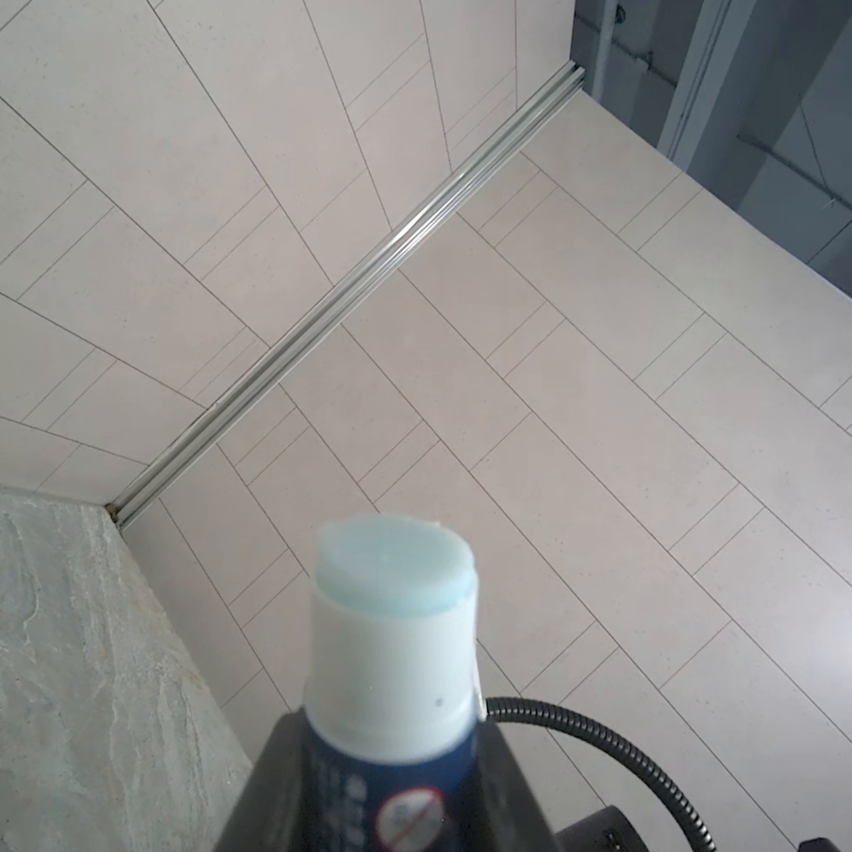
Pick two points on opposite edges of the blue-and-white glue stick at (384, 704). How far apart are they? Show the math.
Real span ≈ 2.3 cm
Edge pixels: (305, 704), (478, 704)
Span in pixels = 478 − 305 = 173 px
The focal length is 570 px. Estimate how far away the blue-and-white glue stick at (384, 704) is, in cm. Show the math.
Depth = focal length × real span ÷ span in pixels = 570 × 2.3 ÷ 173 = 7.6 cm
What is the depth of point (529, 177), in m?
0.886
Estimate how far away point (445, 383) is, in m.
0.837
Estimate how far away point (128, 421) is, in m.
0.787
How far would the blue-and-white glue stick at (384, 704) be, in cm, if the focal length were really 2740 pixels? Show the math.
Depth = focal length × real span ÷ span in pixels = 2740 × 2.3 ÷ 173 = 36.4 cm
